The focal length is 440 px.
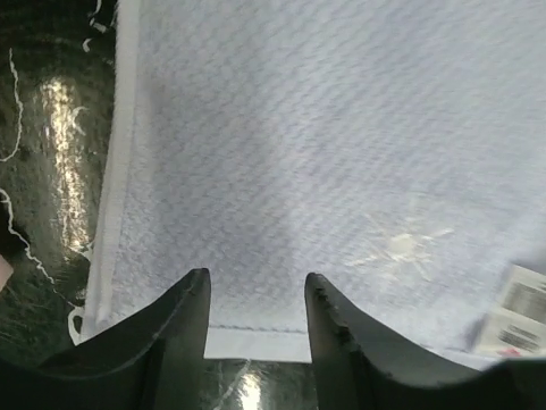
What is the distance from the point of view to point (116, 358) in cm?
7.4

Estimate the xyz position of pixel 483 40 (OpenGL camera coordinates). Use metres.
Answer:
(0.077, 0.060, -0.167)

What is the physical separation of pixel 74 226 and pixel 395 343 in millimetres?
122

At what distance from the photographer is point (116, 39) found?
142mm

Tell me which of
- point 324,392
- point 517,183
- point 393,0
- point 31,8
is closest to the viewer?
point 324,392

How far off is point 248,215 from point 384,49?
0.08 meters

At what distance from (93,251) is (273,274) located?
7.0 centimetres

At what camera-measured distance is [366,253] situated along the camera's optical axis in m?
0.19

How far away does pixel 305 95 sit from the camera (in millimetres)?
160

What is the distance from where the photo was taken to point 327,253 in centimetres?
18.3

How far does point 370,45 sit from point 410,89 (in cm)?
2.3

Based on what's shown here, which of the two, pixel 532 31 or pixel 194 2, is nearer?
pixel 194 2

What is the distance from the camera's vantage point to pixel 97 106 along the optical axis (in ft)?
0.48

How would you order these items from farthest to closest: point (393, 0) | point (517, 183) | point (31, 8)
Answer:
1. point (517, 183)
2. point (393, 0)
3. point (31, 8)

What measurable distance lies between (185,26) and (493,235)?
0.15 meters

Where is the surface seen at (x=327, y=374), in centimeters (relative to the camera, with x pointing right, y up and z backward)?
(1.3, -4.1, -10.5)

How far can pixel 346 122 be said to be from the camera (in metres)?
0.17

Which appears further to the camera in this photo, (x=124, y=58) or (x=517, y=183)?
(x=517, y=183)

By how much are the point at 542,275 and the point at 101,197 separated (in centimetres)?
19.2

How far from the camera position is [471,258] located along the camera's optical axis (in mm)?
198

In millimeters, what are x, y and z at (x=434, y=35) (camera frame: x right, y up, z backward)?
(58, 61, -163)

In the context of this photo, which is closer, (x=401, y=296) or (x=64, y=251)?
(x=64, y=251)

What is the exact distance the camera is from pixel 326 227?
17.9cm
